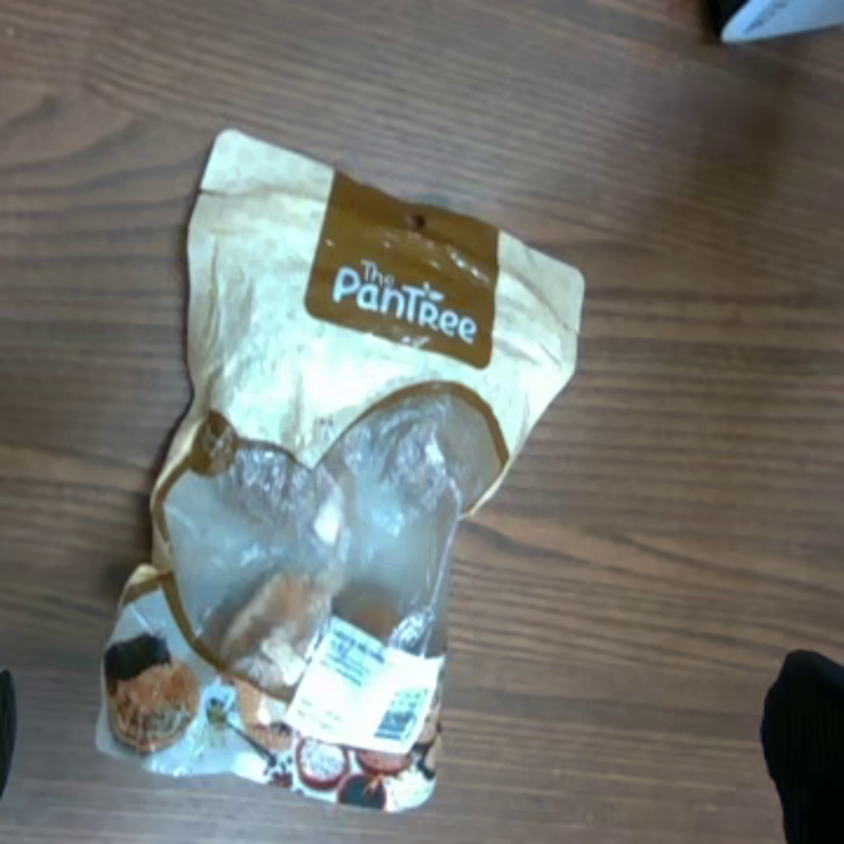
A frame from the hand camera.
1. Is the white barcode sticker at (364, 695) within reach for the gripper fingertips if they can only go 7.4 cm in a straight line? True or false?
false
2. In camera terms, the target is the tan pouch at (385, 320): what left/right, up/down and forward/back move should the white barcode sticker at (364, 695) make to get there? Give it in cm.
right: 0.7 cm, up: 13.0 cm, back: 0.5 cm
